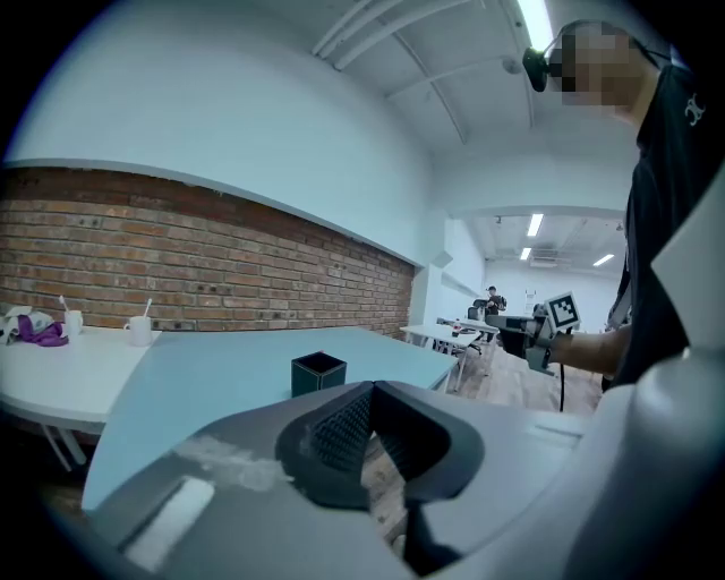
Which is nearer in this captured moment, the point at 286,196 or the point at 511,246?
the point at 286,196

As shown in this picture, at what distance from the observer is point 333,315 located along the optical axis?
1.151 m

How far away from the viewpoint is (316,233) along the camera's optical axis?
100.4 centimetres

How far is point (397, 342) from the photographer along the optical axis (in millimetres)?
972

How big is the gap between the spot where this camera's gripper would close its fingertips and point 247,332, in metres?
0.887

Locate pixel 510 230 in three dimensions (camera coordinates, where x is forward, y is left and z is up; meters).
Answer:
(2.864, -3.050, 1.357)

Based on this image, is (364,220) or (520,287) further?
(520,287)

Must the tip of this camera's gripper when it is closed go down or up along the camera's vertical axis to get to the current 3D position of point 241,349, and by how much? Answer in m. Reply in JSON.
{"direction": "down", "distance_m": 0.154}

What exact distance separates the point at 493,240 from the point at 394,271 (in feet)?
11.690

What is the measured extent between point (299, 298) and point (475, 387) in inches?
81.46

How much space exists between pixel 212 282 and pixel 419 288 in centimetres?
170.5

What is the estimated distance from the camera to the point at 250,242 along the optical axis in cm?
74.8

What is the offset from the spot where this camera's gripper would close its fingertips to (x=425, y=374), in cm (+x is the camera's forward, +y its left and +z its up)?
(46.1, -20.8, -23.5)

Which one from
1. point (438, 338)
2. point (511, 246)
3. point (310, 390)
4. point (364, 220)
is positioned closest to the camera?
point (310, 390)

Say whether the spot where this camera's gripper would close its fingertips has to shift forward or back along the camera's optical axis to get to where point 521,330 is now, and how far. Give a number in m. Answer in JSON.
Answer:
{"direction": "forward", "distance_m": 0.162}

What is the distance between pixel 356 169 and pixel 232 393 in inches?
50.73

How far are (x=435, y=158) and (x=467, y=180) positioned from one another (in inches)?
22.60

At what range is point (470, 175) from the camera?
4.866 ft

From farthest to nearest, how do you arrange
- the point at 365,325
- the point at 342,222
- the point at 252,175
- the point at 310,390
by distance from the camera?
the point at 365,325 → the point at 342,222 → the point at 252,175 → the point at 310,390

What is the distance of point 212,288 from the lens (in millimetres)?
639

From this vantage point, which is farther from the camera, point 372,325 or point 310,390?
point 372,325

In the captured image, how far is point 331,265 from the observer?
3.630 feet

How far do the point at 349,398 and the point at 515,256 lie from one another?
549.0 cm

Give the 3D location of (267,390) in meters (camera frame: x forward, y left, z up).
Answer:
(0.360, 0.241, -0.237)

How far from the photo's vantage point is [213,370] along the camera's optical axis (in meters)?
0.368

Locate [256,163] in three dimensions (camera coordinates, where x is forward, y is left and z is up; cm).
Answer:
(58.8, 49.3, 59.5)

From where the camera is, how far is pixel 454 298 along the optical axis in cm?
292.4
